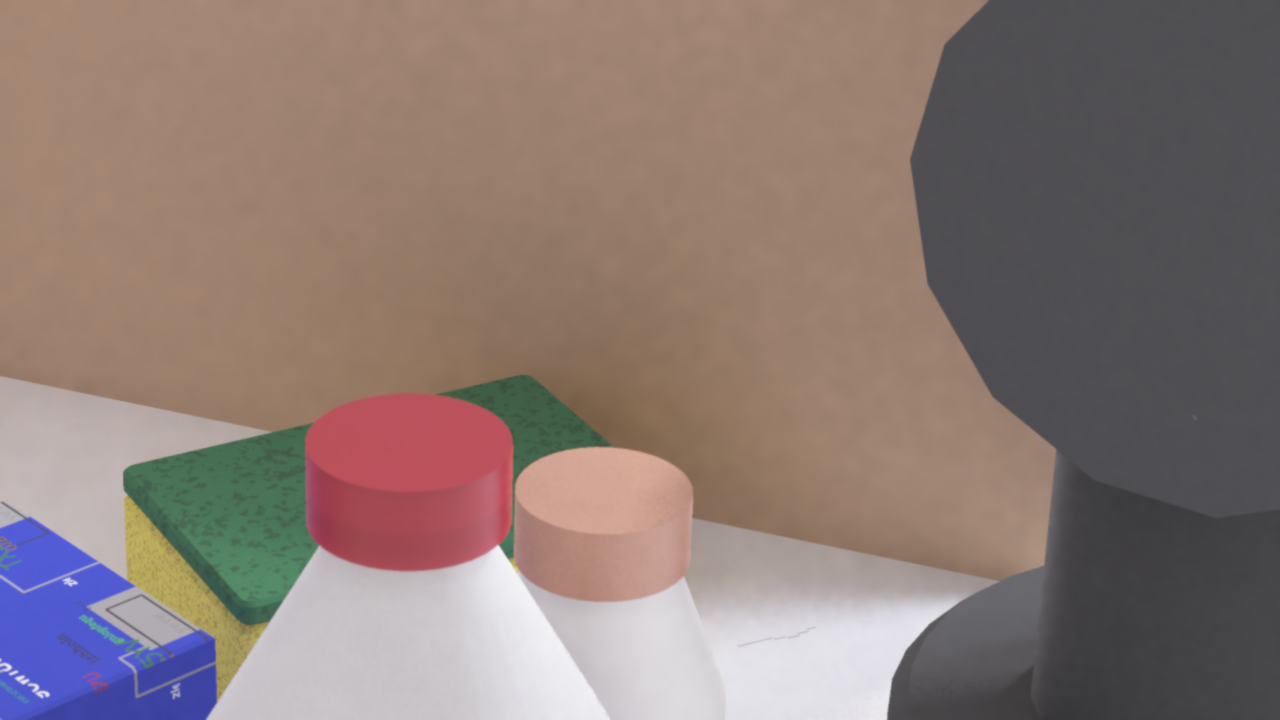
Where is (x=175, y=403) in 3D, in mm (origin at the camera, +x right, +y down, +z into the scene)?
(-120, 11, 847)

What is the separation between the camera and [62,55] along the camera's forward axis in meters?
0.81

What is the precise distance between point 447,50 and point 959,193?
215mm

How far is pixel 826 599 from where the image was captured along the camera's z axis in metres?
0.78

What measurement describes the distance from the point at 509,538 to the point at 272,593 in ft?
0.19

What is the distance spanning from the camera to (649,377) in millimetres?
795

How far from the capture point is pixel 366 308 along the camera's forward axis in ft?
2.67

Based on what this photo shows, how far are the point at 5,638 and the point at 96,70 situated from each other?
0.22 m

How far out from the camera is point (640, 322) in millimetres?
790

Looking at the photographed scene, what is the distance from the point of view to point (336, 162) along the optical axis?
80.0cm

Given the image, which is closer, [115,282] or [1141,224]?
[1141,224]

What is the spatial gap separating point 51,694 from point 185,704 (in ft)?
0.10

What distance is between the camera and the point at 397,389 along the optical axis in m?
0.82

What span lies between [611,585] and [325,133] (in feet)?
0.92

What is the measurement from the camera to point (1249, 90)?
0.55 m

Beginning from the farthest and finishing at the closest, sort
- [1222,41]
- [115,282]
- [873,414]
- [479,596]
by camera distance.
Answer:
[115,282]
[873,414]
[1222,41]
[479,596]

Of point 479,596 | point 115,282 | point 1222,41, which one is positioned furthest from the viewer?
point 115,282

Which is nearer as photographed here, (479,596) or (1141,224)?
(479,596)

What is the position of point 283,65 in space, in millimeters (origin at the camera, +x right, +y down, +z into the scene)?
(-86, -71, 793)

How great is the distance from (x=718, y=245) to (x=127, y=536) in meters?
0.15

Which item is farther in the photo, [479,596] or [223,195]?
[223,195]

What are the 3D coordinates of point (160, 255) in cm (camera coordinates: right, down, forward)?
(-12.1, -2.6, 82.9)

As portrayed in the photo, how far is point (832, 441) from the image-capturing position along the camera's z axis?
78.6 cm
